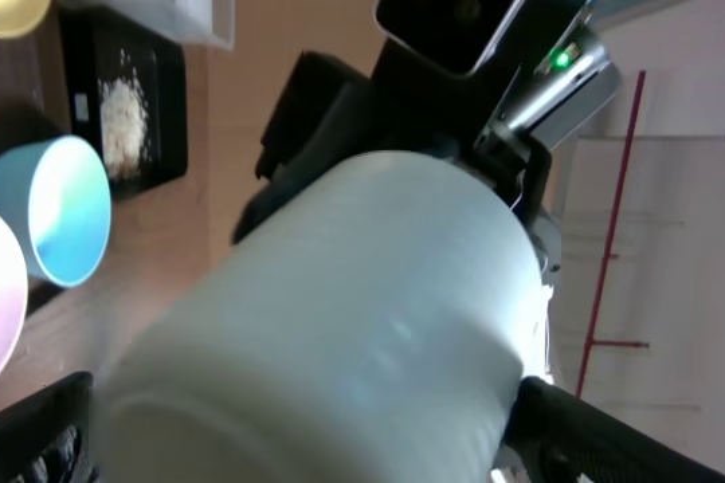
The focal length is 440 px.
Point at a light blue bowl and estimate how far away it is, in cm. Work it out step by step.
Location: (59, 208)
Edges: (19, 148), (97, 265)
Size in the image = √((97 - 19)² + (265 - 148)²) = 141 px
True size ≈ 11.5 cm
Distance = focal length · true size / size in the image = 440 · 11.5 / 141 = 35.9 cm
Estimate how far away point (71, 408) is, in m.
0.084
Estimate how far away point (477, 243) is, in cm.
9.0
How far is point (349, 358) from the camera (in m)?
0.065
